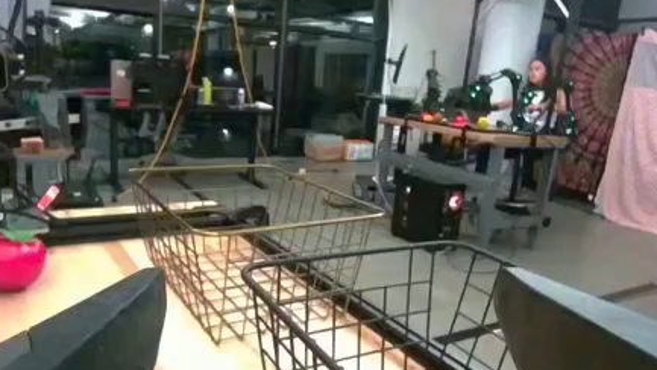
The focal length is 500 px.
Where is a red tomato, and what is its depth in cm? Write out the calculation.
Pixel: (11, 258)
Edge pixels: (10, 232), (10, 291)
Size in pixels = 291 - 232 = 59 px
Actual size: about 6.4 cm
Depth = focal length * actual size / size in pixels = 500 * 6.4 / 59 = 54.2 cm
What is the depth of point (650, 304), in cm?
281.6
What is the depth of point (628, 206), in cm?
427.0
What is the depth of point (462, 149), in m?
3.39
